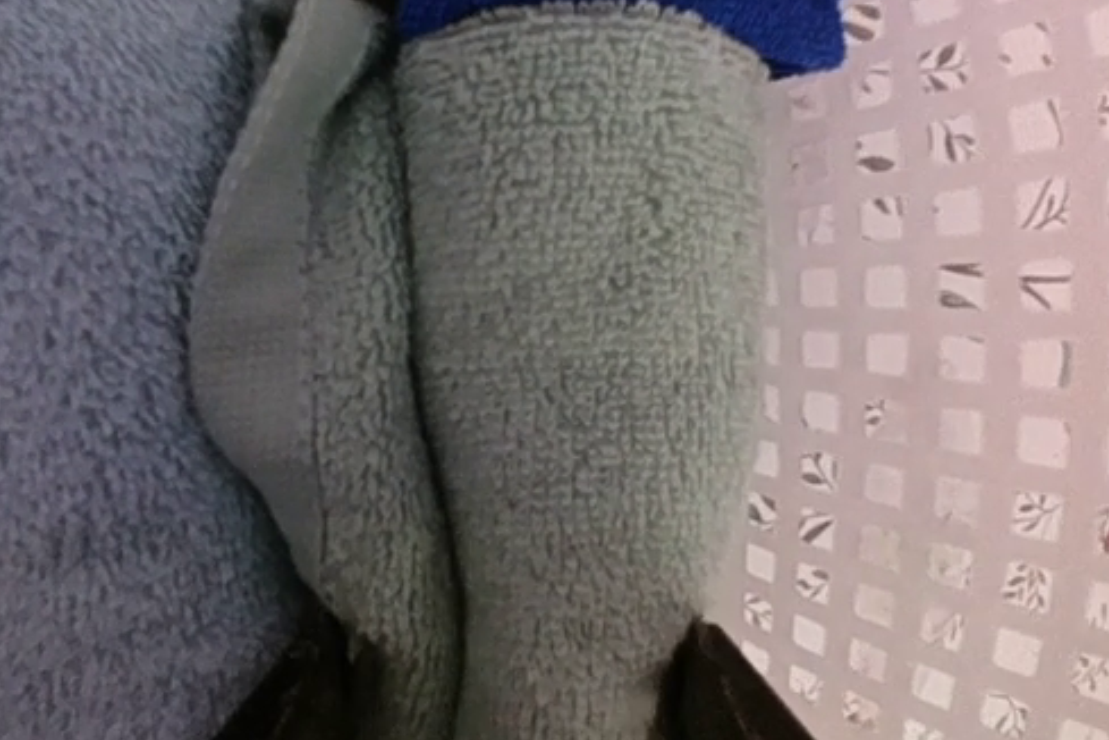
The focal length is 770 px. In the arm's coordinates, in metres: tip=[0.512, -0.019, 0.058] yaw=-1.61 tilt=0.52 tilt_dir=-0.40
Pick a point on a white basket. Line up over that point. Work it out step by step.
White basket: pixel (987, 582)
Going straight down, the gripper lands at: (514, 657)
Offset right in the image ≈ 0.142 m
Offset up in the image ≈ -0.032 m, ignoring height (the point only appears above the landing spot because of the viewpoint)
Image right, in the arm's axes = (cos(yaw), sin(yaw)) = (cos(-1.61), sin(-1.61)) = (-0.039, -0.999)
Image up, in the arm's axes = (-sin(yaw), cos(yaw)) = (0.999, -0.039)
Move = offset right × image right + offset up × image up = 0.142 × (-0.039, -0.999) + (-0.032) × (0.999, -0.039) = (-0.038, -0.141) m
New position = tip + move = (0.512, -0.019) + (-0.038, -0.141) = (0.474, -0.160) m
Length of the move = √((-0.038)² + (-0.141)²) = 0.146 m
Lined up before the move (within 0.02 m)? 0.146 ≥ 0.02, so no
